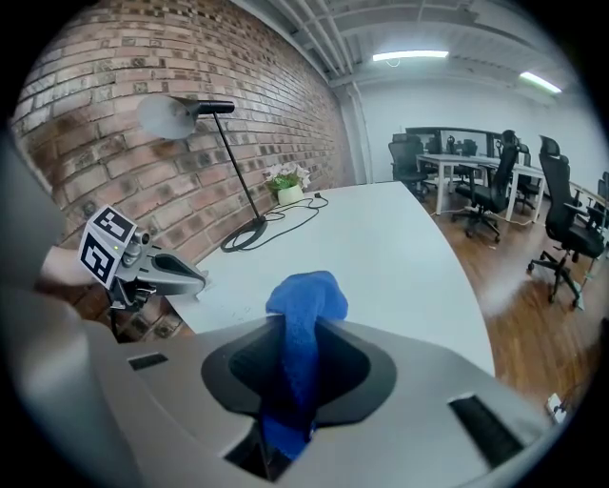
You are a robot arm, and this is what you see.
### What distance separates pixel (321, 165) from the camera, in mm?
~1316 mm.

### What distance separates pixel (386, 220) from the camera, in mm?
~311 mm.

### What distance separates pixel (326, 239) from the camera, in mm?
~310 mm.

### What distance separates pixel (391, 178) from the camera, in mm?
~2955 mm.

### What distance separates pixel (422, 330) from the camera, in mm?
~106 mm.

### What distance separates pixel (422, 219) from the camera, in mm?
~272 mm.

